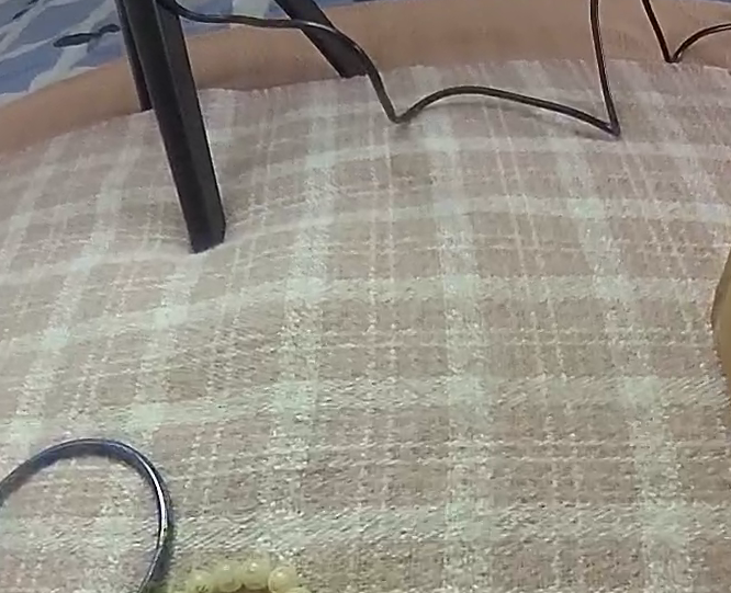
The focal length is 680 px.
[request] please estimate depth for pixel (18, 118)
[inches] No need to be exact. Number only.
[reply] 15
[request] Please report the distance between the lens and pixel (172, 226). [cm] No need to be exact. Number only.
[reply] 26
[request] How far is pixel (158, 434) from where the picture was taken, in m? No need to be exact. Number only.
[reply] 0.19
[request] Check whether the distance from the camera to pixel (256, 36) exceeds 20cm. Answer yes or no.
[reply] Yes
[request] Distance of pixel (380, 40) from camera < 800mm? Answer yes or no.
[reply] Yes
